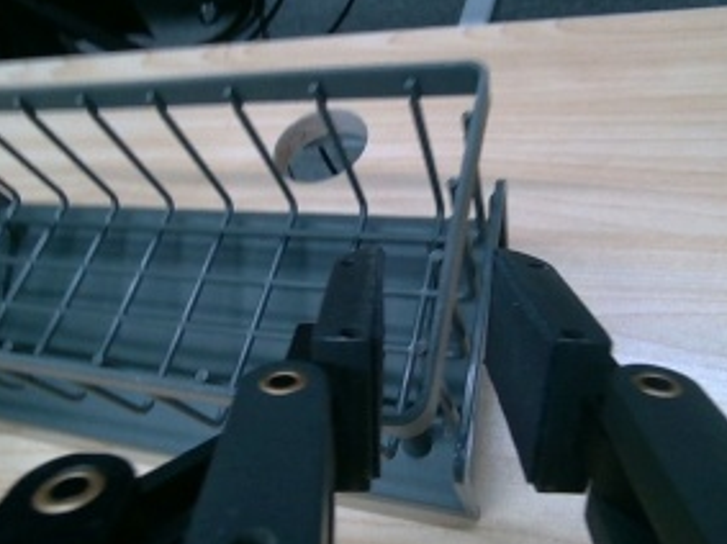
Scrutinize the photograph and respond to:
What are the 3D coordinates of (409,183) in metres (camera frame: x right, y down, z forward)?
(0.022, -0.041, 0.258)

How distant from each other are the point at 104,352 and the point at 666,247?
0.22 meters

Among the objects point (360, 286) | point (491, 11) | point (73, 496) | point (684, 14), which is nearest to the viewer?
point (73, 496)

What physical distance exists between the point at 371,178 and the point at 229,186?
0.248 feet

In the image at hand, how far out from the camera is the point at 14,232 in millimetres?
253

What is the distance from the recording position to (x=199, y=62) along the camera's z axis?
13.94 inches

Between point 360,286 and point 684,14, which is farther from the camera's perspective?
point 684,14

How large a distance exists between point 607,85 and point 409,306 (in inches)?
5.94

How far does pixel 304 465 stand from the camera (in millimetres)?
58

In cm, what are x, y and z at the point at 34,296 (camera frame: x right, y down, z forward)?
(-13.8, 1.0, 24.1)

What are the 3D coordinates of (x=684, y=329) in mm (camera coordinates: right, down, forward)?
(113, 20, 189)

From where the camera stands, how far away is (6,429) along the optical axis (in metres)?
0.25

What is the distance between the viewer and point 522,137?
0.832 ft

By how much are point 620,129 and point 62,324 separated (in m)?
0.25

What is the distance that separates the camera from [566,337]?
0.07 meters

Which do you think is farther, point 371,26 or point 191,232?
point 371,26

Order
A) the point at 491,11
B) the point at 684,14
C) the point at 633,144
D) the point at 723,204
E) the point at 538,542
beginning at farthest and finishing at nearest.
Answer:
the point at 491,11 > the point at 684,14 > the point at 633,144 > the point at 723,204 > the point at 538,542

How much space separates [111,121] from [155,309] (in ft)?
0.58

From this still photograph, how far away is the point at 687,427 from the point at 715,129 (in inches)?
8.42

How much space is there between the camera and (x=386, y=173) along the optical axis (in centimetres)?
26.4

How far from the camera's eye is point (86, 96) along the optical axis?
19.1 cm

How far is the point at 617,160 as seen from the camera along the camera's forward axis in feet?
0.76

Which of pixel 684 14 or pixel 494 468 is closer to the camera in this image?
pixel 494 468
